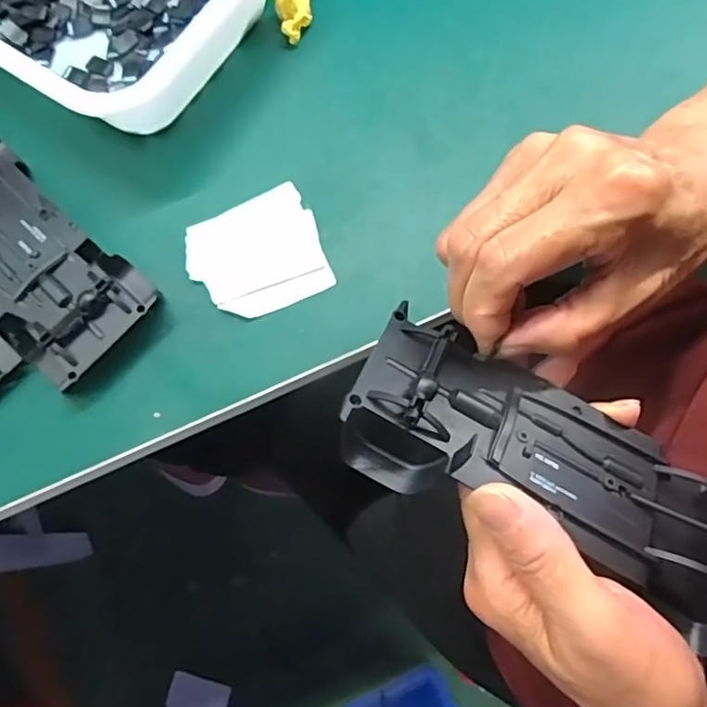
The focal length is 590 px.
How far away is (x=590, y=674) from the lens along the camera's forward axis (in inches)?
7.73

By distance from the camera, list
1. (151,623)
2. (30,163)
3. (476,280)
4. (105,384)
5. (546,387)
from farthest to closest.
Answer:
(151,623)
(30,163)
(105,384)
(546,387)
(476,280)

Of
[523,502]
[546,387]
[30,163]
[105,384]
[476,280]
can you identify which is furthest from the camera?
[30,163]

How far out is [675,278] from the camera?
239mm

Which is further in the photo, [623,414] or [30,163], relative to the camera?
[30,163]

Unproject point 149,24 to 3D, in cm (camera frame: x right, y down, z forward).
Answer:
(-13.3, -21.3, 39.4)

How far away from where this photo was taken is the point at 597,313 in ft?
0.777

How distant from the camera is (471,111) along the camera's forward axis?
1.248 feet

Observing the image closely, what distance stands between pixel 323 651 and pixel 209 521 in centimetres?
29.1

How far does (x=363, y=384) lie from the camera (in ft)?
0.747

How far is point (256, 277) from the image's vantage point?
0.352 m

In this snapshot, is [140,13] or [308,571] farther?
[308,571]

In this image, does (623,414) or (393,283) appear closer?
(623,414)

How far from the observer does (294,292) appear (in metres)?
0.350

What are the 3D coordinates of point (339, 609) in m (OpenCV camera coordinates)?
(-0.024, 0.433, 0.979)

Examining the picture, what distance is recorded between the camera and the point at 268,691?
95.3 cm

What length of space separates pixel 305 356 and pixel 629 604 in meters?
0.205

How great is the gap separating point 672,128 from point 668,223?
69mm

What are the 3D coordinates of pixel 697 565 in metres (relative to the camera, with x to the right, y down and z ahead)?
(0.128, 0.079, 0.217)

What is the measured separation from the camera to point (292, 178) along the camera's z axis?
37.1cm

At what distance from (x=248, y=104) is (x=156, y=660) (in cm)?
90.5

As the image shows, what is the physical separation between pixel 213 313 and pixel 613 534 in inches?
9.35

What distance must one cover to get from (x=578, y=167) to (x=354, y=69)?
0.724 ft
